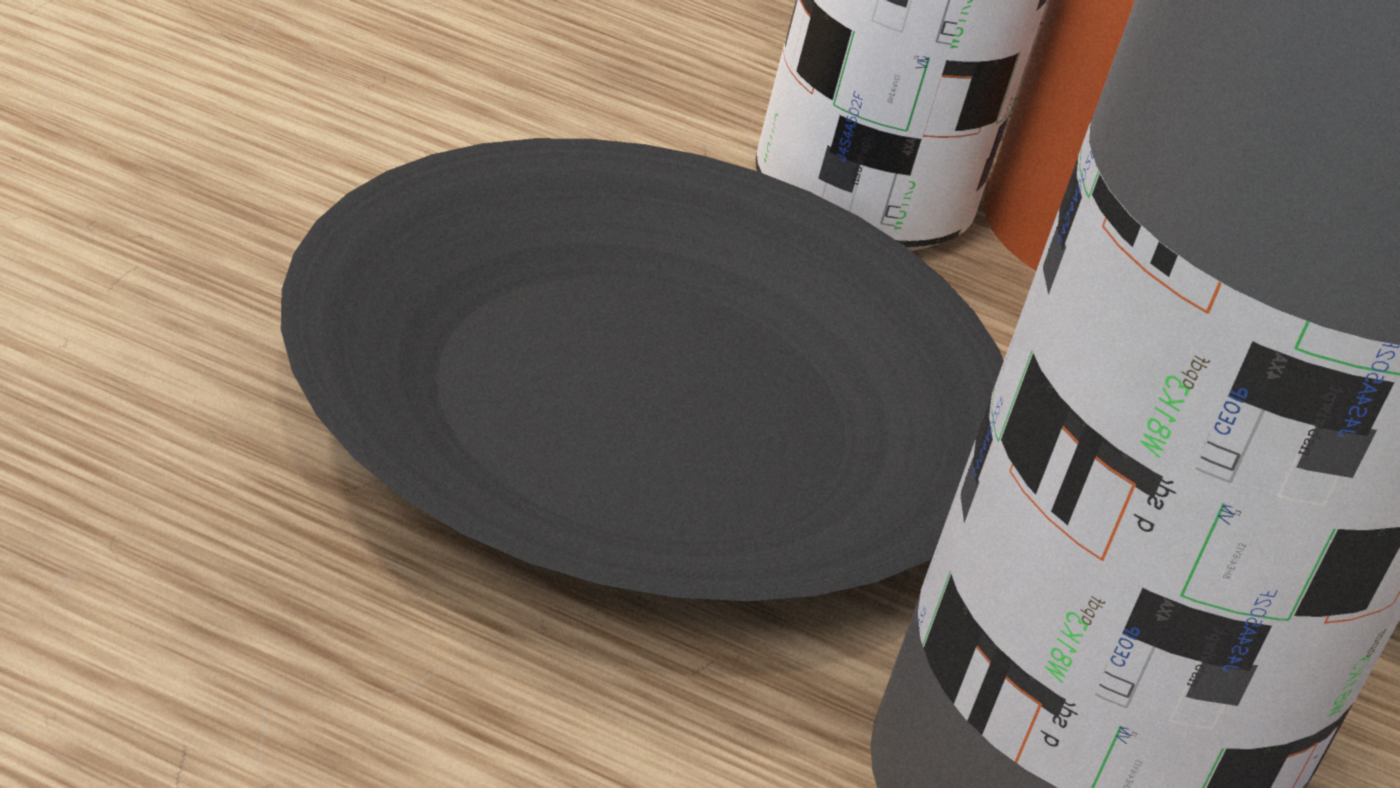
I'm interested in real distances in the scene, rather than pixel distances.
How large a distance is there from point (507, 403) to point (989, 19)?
16.9 cm

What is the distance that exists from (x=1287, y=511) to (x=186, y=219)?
1.050 feet

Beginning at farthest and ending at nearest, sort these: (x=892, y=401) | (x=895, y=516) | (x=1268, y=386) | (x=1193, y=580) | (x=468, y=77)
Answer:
(x=468, y=77)
(x=892, y=401)
(x=895, y=516)
(x=1193, y=580)
(x=1268, y=386)

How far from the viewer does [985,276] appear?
0.631 meters

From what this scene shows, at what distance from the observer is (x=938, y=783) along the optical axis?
1.431 feet

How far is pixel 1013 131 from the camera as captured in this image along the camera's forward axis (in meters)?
0.641

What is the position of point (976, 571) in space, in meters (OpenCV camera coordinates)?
(0.053, 0.034, 0.415)

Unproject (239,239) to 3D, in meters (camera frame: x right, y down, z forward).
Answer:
(-0.122, -0.041, 0.570)

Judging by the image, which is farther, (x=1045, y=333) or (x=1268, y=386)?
(x=1045, y=333)

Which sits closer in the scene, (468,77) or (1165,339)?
(1165,339)

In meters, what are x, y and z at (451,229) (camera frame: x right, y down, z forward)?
(-0.066, -0.043, 0.569)

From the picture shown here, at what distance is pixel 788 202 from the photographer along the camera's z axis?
60.0cm

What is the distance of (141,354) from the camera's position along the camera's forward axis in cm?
52.4

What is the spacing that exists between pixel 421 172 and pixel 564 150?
0.044 meters

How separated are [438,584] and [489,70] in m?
0.233

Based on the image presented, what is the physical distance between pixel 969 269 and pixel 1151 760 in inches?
9.88

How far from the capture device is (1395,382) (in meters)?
0.350

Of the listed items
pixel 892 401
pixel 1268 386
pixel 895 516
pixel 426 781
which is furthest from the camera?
pixel 892 401

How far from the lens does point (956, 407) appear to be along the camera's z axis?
54.7cm

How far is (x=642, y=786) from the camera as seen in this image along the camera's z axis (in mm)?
447

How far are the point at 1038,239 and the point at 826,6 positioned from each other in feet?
0.323

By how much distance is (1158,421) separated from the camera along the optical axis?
367 mm
